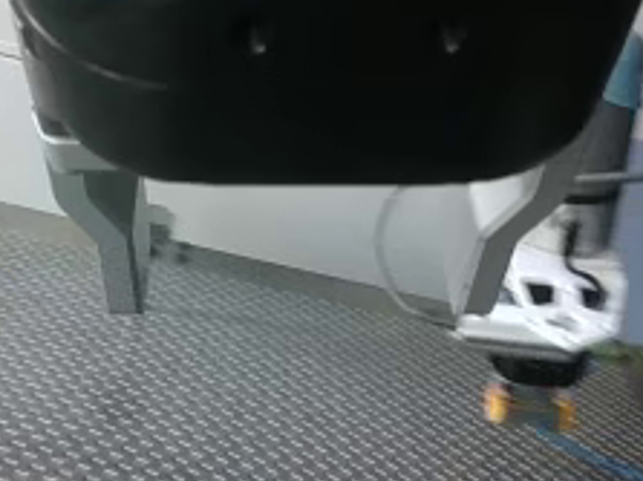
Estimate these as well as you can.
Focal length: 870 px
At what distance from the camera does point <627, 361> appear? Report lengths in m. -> About 1.008m
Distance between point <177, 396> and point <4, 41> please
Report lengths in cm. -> About 83.4cm
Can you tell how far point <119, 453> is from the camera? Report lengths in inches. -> About 25.6in
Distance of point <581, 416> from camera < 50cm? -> Nope
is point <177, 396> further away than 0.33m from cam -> Yep
